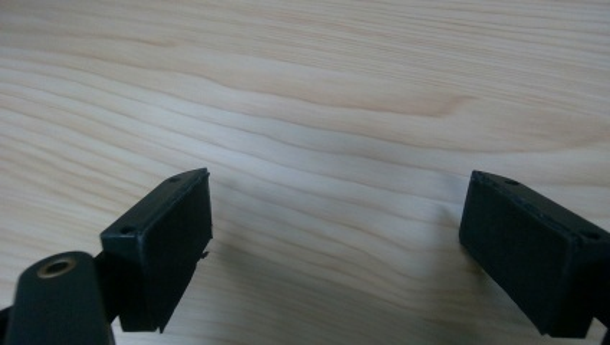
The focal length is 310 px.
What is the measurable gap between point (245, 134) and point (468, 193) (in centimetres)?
8.2

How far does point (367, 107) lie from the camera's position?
0.415 feet

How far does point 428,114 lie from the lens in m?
0.123

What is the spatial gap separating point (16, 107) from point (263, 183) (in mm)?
125

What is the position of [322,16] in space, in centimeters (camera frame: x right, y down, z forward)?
(0.9, -7.5, 15.0)

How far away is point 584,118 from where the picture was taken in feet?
0.381

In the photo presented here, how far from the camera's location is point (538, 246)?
65 mm

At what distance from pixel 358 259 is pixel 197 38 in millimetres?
127

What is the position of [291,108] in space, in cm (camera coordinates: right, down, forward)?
(-0.5, -2.6, 12.9)

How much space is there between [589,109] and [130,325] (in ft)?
0.532

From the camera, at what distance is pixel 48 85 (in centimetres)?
14.7

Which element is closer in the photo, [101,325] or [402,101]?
[101,325]

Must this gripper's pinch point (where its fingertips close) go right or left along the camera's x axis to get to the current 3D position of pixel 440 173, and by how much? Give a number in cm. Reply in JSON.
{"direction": "right", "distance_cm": 4.0}

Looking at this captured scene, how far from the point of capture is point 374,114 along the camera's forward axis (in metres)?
0.125

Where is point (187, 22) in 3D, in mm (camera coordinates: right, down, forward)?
(-59, -76, 157)

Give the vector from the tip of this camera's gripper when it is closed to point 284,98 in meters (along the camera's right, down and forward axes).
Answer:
(-0.017, -0.038, 0.019)

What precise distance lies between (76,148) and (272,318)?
10.7cm

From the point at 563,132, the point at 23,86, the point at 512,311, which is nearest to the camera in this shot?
the point at 512,311

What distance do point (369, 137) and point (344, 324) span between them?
0.217ft

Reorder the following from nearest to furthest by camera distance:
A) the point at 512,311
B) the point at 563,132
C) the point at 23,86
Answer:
the point at 512,311, the point at 563,132, the point at 23,86

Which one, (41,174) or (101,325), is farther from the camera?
(41,174)

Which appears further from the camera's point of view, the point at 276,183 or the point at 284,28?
the point at 284,28

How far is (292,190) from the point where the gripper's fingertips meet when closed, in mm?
13

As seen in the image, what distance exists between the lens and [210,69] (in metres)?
0.142

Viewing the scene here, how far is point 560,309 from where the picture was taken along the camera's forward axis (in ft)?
0.201

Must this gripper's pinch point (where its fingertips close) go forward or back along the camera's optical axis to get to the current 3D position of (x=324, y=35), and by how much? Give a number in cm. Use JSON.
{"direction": "forward", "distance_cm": 3.3}

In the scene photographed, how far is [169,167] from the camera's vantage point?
0.122m
